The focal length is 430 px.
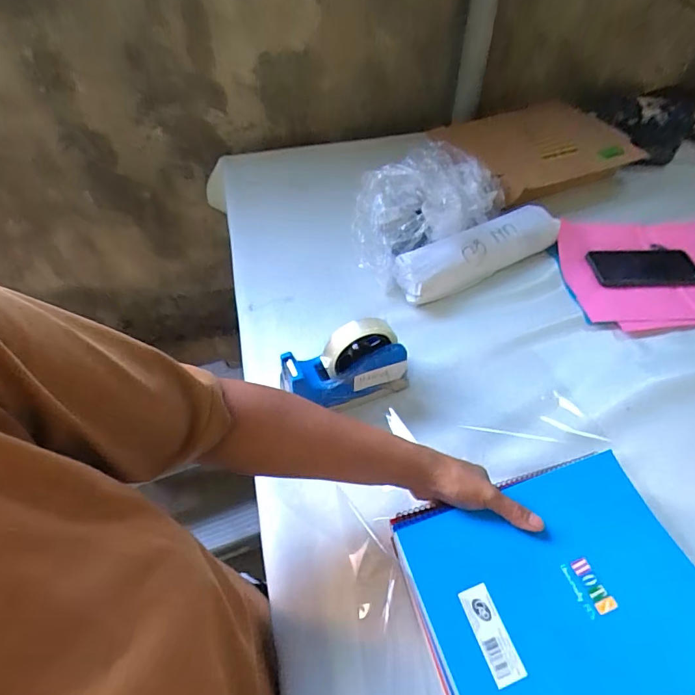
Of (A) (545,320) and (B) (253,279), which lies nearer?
(A) (545,320)

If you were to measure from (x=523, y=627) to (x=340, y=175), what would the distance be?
2.907 ft

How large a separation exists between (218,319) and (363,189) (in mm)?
879

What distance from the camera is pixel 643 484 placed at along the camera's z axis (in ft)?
1.648

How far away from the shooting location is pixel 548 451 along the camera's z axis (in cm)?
52.3

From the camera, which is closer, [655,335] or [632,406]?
[632,406]

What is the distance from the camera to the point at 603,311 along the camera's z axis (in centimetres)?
67.2

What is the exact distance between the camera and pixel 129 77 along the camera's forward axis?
897 millimetres

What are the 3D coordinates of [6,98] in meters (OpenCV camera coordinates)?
(-0.686, -0.499, 0.895)

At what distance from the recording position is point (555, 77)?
1047 mm

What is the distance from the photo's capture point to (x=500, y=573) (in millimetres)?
381

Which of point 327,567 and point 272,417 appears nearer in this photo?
point 272,417

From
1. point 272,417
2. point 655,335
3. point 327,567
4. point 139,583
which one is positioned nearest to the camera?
point 139,583

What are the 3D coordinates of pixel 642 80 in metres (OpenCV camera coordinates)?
(0.709, -0.638, 1.054)

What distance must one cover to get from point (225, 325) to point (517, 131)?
3.301 ft

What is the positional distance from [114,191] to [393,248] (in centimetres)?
77.6

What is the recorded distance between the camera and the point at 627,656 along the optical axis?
34.5 cm

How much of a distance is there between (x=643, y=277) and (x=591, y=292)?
97 mm

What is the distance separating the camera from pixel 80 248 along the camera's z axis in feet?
3.709

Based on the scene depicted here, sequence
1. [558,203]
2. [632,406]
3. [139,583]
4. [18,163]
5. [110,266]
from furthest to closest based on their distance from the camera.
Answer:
[110,266] > [18,163] > [558,203] > [632,406] > [139,583]

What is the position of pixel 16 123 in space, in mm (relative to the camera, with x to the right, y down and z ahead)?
(-694, -468, 933)

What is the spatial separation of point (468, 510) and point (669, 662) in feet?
0.622

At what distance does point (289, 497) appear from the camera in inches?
18.98
